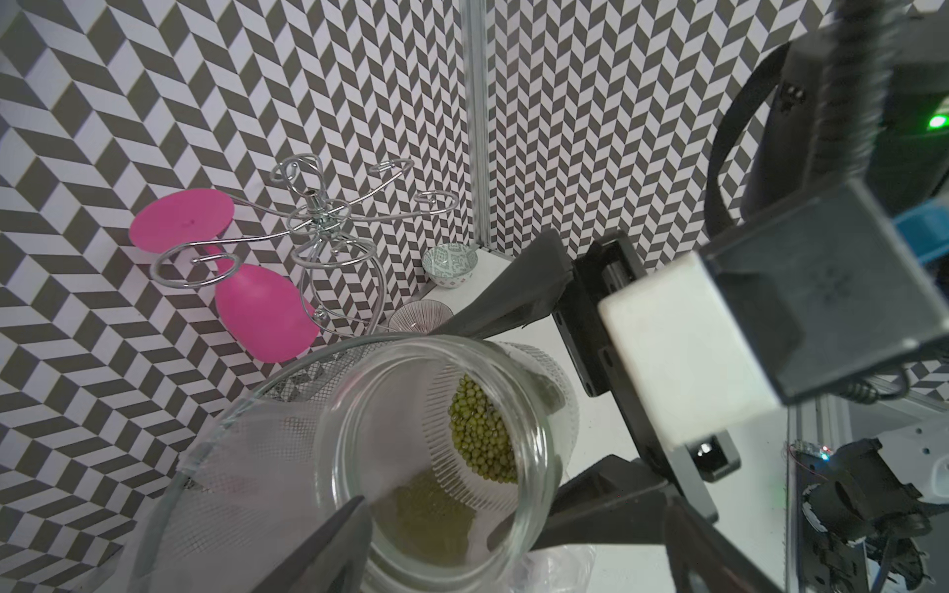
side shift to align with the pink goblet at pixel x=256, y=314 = left 24.8 cm
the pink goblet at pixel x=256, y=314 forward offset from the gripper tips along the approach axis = 23.8 cm
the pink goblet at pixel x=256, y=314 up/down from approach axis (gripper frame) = down 6.4 cm
